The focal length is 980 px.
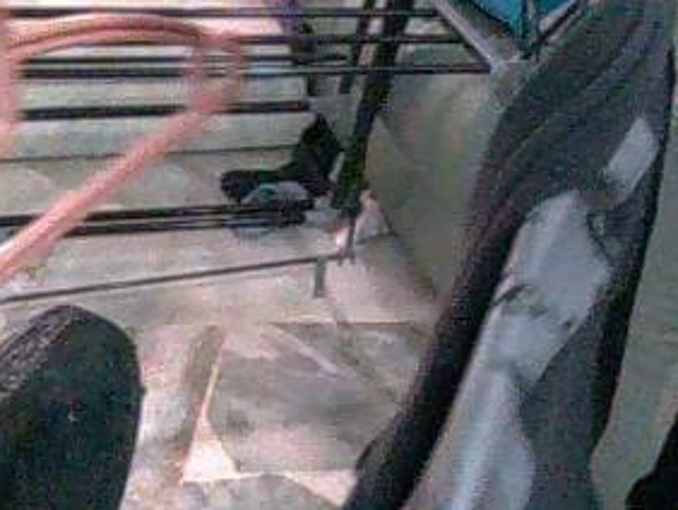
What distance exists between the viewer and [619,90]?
0.242 meters

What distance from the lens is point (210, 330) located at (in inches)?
49.27

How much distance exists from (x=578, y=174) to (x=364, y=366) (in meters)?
0.986

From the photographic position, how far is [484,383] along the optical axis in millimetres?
230

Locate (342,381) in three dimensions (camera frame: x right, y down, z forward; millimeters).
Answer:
(6, 155, 1188)

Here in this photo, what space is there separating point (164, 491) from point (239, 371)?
0.205 metres

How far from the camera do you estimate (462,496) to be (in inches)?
8.80

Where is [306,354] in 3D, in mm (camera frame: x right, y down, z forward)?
(-39, 126, 1227)

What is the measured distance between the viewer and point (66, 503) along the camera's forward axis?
0.270 ft

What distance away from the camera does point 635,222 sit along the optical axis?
25.2 cm

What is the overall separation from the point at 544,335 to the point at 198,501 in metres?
0.840

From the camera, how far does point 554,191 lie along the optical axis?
238 mm

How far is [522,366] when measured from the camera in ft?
0.760

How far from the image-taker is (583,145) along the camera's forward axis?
239mm

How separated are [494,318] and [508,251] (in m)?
0.017

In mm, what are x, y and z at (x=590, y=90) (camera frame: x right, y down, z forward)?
(62, -41, 241)
